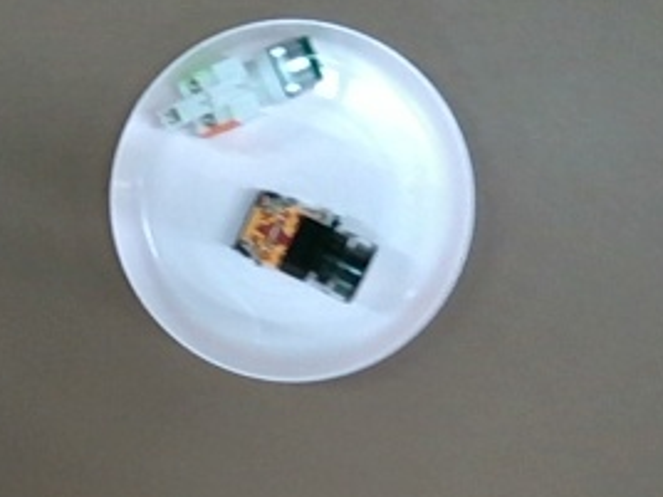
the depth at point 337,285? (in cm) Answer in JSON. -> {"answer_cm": 48.2}
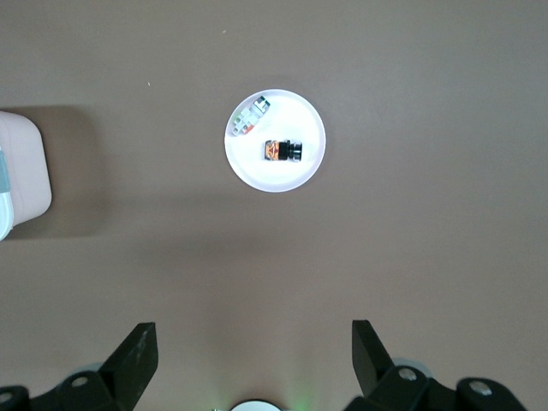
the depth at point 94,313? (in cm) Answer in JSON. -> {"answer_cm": 70.6}
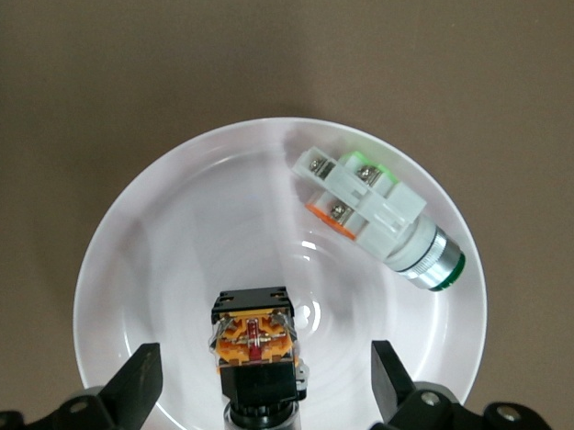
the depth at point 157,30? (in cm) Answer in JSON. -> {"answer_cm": 16.0}
